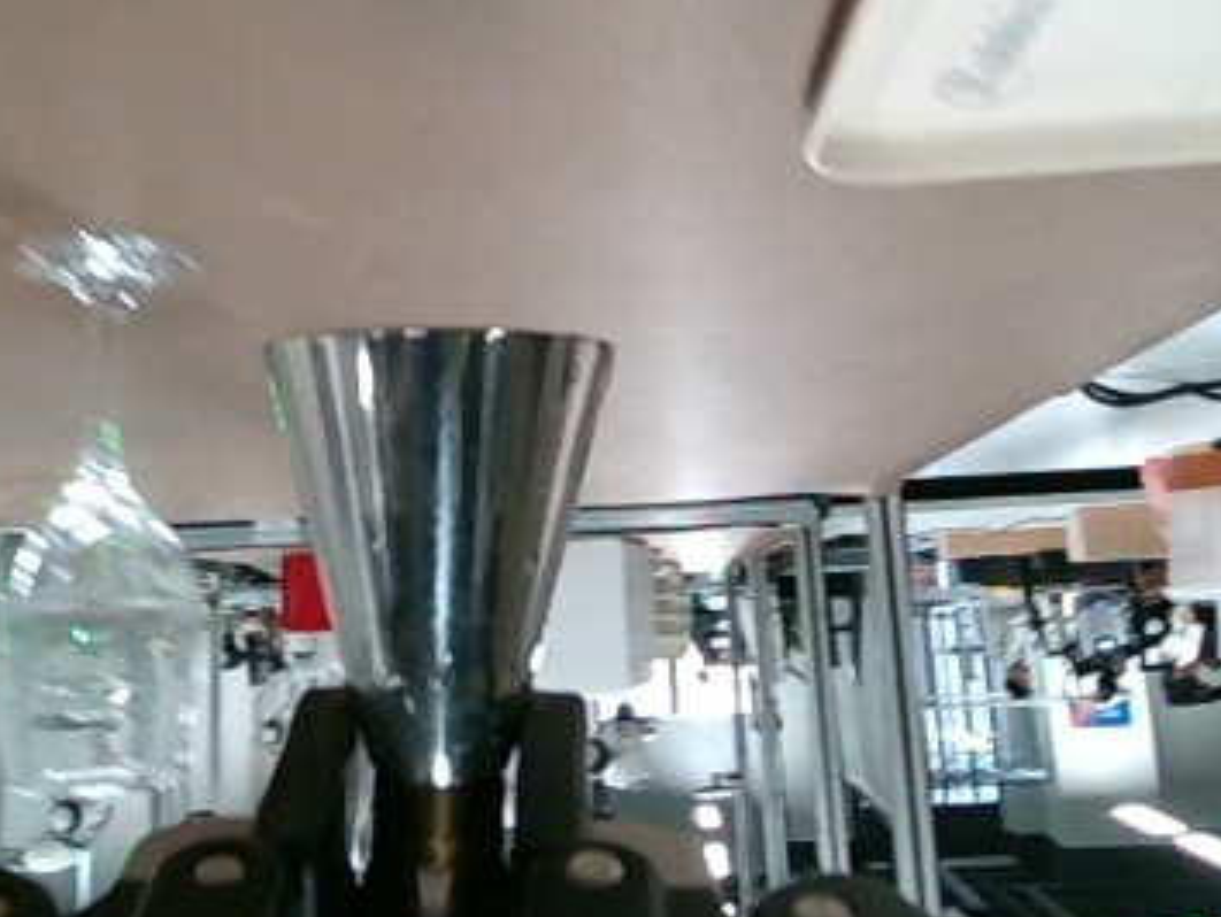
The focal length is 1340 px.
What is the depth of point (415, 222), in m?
0.491
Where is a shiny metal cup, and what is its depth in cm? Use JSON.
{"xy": [436, 439], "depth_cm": 13.7}
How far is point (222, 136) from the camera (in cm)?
39.4
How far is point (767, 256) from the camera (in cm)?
55.7
